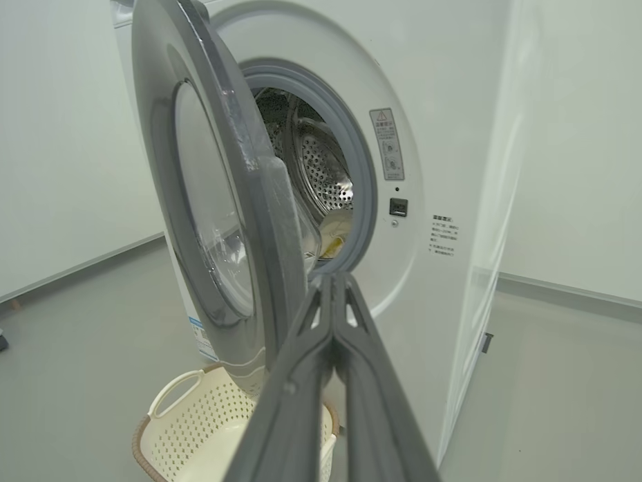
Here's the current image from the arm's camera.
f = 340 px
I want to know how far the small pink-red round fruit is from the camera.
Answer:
I can't see the small pink-red round fruit here.
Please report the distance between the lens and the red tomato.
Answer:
I don't see a red tomato.
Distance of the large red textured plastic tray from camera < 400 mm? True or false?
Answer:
I can't spot any large red textured plastic tray.
